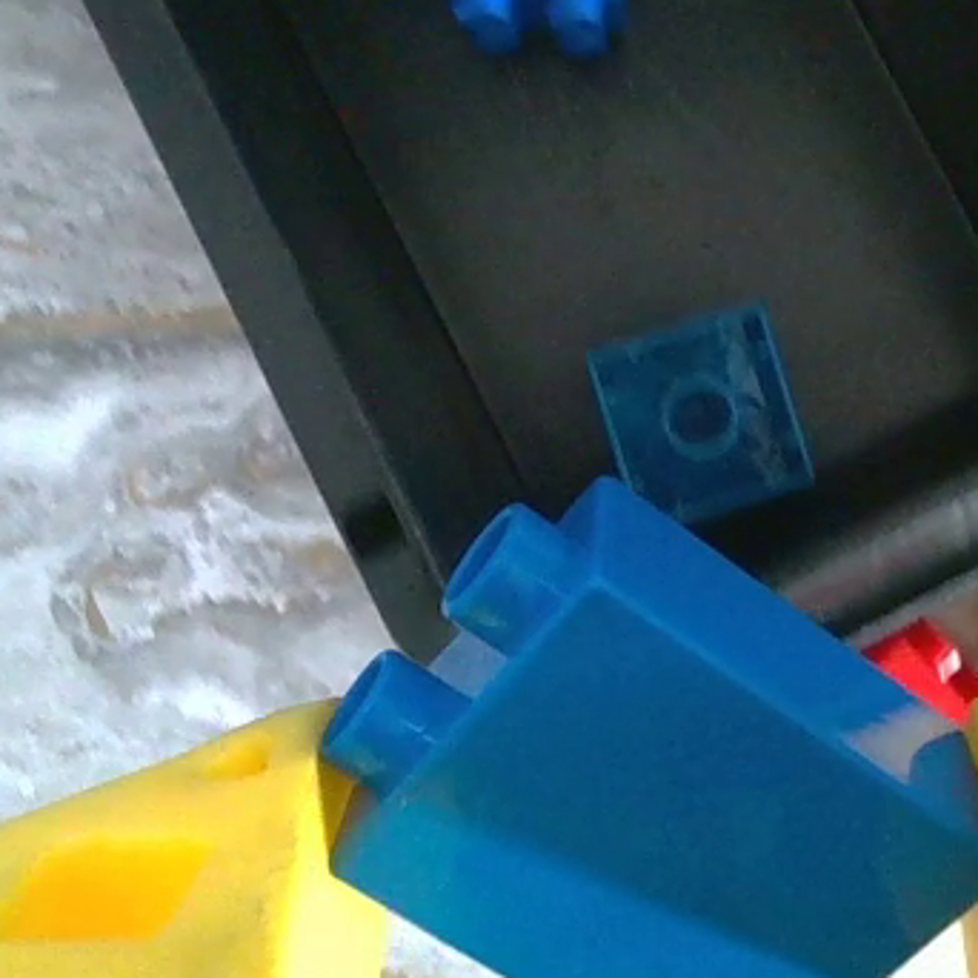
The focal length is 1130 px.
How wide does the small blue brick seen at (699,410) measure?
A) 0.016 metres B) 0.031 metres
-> B
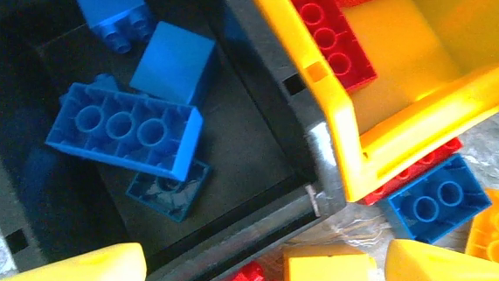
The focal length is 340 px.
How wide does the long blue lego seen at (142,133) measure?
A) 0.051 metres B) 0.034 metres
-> B
